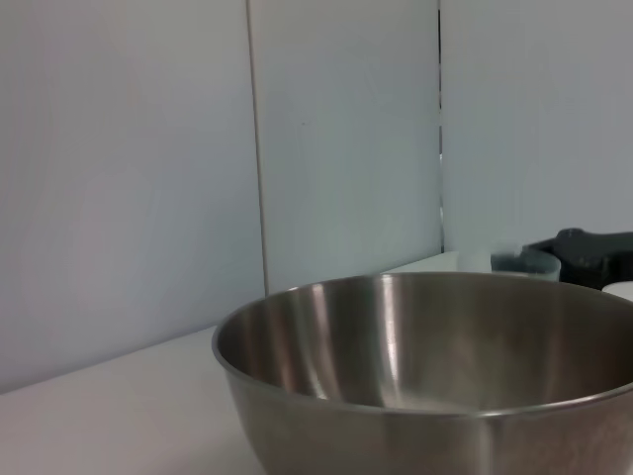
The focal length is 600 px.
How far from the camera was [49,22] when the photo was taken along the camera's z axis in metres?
0.49

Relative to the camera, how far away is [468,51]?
2.922 feet

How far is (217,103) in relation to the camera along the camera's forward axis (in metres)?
0.62

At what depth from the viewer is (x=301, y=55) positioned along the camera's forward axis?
2.303 feet

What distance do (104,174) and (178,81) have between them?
4.71 inches

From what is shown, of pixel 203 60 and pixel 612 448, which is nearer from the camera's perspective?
pixel 612 448

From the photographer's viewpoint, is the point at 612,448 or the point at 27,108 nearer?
the point at 612,448

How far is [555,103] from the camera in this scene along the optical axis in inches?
32.20

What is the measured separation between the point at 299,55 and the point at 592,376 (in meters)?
0.50

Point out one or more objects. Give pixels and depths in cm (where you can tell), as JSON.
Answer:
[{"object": "grain cup", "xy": [524, 261]}, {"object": "bowl", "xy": [435, 376], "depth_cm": 37.8}]

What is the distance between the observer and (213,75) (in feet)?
2.01

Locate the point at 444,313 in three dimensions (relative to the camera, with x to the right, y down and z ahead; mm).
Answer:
(85, 47, 383)

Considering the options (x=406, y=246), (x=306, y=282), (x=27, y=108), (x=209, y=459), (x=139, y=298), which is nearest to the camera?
(x=209, y=459)

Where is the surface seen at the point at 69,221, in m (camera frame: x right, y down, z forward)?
(-0.205, -0.016, 0.518)

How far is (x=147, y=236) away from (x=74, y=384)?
0.15m

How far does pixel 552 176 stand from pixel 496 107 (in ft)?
0.42

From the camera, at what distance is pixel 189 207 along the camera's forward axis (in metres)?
0.60

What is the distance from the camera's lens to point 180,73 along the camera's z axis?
1.922 ft
